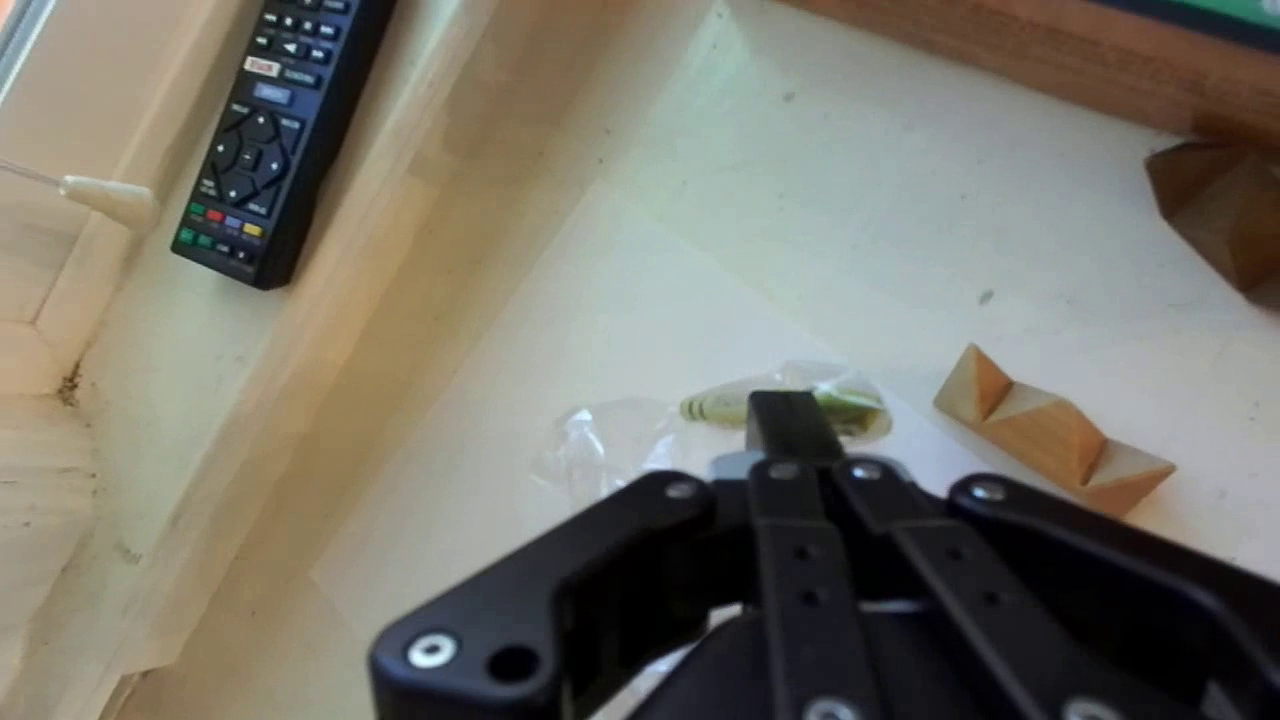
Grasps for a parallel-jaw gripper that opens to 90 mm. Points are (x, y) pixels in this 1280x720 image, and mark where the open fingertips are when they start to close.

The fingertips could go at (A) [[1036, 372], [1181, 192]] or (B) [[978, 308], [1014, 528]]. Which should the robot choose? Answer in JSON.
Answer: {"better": "B", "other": "misses"}

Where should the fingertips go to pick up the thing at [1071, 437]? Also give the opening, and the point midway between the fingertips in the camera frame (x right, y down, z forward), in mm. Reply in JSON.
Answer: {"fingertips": [[993, 491], [1082, 377]], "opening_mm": 45, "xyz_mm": [125, 23, 233]}

